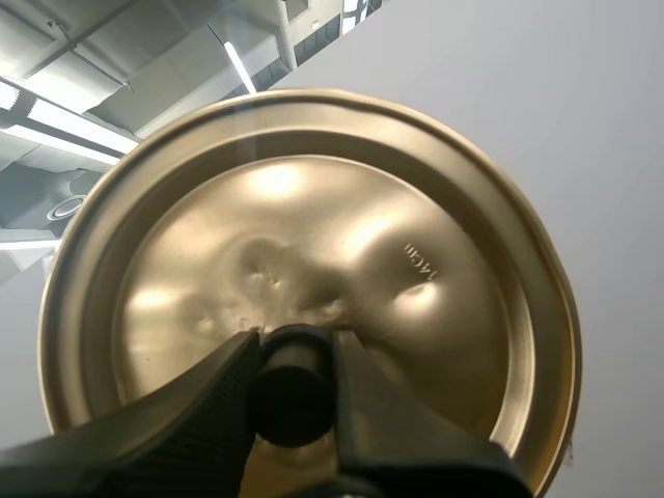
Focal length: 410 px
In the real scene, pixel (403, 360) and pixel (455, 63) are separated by 27.1cm, point to point.
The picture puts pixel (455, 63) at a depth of 33.0cm.
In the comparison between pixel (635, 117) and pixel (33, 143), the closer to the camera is pixel (635, 117).
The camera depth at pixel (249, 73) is 198.6cm.
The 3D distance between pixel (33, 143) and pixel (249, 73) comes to 98.0cm.
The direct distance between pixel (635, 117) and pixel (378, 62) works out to 22.9cm.
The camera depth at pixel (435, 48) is 32.7cm.
